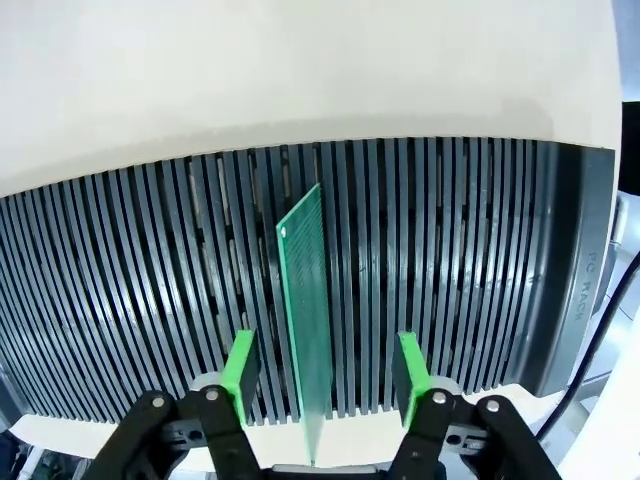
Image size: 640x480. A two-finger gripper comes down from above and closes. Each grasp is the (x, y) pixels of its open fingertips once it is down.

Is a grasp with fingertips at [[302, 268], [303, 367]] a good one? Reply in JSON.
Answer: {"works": false, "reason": "too_narrow"}

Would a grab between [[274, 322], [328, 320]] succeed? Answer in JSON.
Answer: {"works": true}

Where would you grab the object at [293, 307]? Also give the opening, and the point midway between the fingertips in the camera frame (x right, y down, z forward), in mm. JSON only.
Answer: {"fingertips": [[266, 321], [337, 314]], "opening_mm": 31, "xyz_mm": [-8, 30, 154]}

